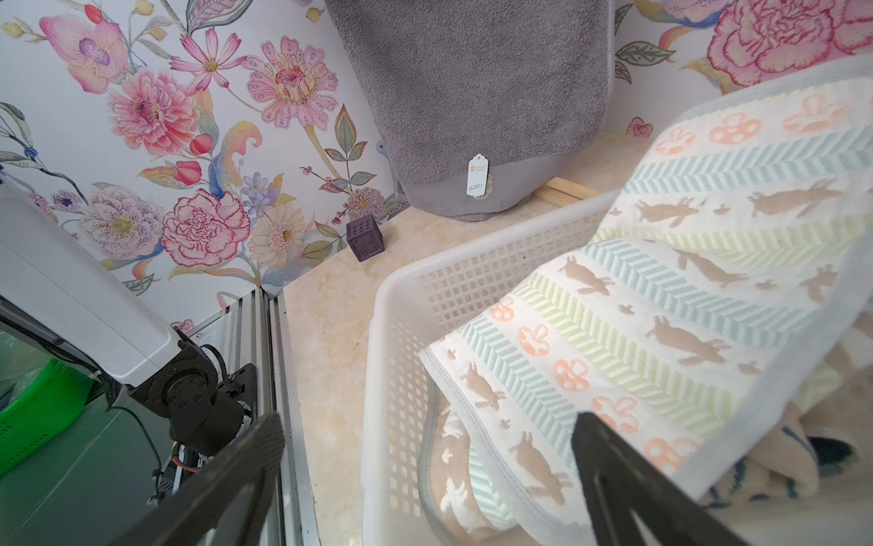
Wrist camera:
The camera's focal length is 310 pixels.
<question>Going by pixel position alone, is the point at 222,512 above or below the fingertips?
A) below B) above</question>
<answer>A</answer>
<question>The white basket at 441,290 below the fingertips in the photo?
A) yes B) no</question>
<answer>B</answer>
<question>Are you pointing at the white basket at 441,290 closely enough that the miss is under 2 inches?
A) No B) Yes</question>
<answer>A</answer>
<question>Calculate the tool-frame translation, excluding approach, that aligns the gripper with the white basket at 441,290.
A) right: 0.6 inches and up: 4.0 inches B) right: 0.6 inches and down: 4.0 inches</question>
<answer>B</answer>
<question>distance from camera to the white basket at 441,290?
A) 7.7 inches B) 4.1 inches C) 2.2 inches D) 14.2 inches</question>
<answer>D</answer>
